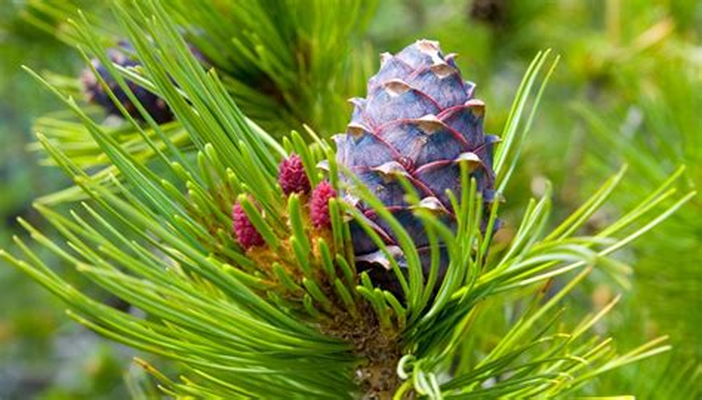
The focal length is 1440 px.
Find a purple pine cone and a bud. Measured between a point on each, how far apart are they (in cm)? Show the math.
Purple pine cone: pixel (412, 147), depth ≈ 38.7 cm
Bud: pixel (245, 228), depth ≈ 38.2 cm
Gap across the image ≈ 5.0 cm
Depth gap = 38.7 − 38.2 = 0.5 cm
Straight-line distance = √(gap across the image² + depth gap²) = √(5.0² + 0.5²) = 5.0 cm
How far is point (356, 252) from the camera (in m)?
0.39
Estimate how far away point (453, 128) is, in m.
0.39
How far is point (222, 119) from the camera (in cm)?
37.5
